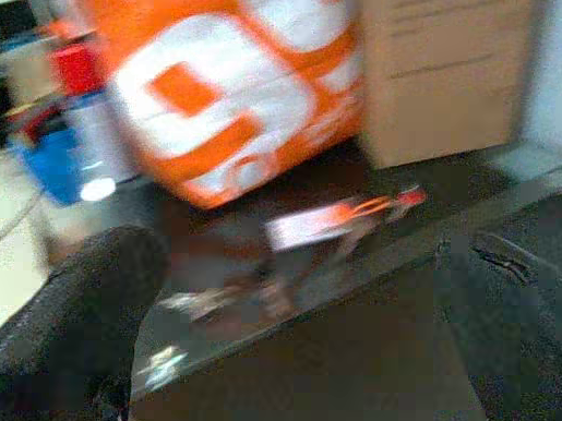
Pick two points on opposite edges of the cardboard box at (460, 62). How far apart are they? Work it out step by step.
True span ≈ 17.4 cm
Edges: (367, 62), (529, 62)
Apparent span = 529 − 367 = 162 px
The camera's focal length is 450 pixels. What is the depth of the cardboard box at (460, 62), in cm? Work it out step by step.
Distance from the camera = focal length × true span ÷ apparent span = 450 × 17.4 ÷ 162 = 48.3 cm
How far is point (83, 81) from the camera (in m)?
0.516
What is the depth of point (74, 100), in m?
0.533
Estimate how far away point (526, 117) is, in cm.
55.6
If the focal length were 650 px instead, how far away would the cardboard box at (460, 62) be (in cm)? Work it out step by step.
Distance from the camera = focal length × true span ÷ apparent span = 650 × 17.4 ÷ 162 = 69.8 cm
